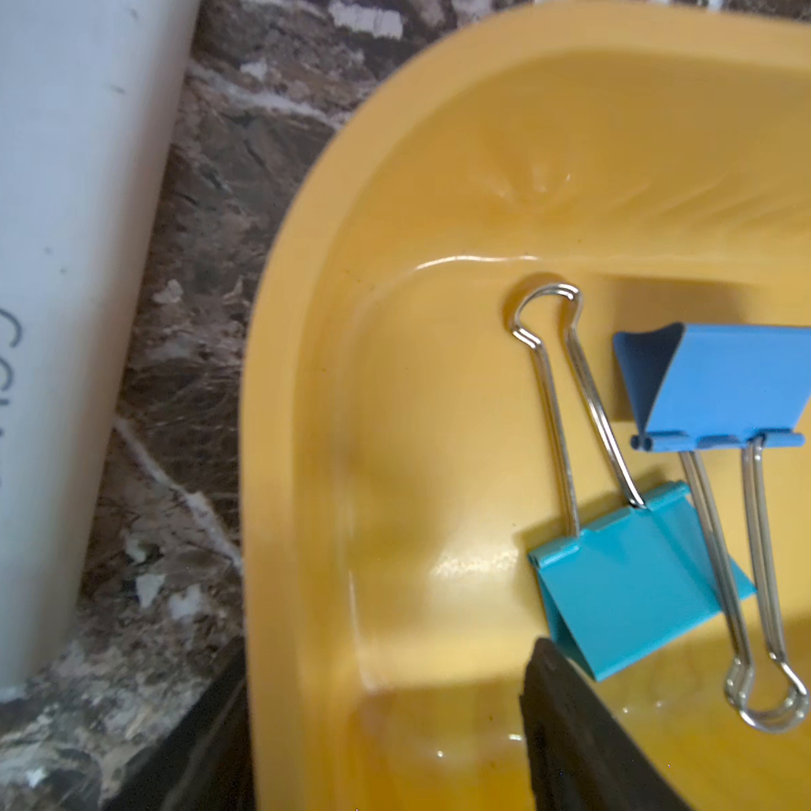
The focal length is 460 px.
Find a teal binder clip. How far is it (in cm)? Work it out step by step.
Position in the image: (627, 576)
Edges: (544, 286), (647, 653)
Apparent span = √((647 − 544)² + (653 − 286)²) = 381 px
Actual span ≈ 9.7 cm
Distance = focal length × actual span / apparent span = 460 × 9.7 / 381 = 11.7 cm
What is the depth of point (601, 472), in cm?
13.1
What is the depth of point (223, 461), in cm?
11.3
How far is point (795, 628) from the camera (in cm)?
15.3
